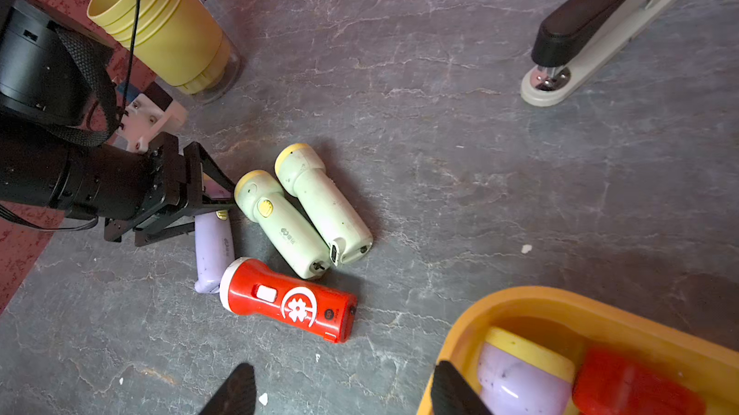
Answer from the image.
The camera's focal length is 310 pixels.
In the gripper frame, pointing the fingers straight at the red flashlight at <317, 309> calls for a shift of 0.7 in to the left and 3.4 in down.
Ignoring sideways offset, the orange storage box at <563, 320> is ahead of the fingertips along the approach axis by 2.6 in.
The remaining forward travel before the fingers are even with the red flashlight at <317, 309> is 4.8 in.
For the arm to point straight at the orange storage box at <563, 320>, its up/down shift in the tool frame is 1.6 in down.
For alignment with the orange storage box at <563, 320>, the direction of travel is right.
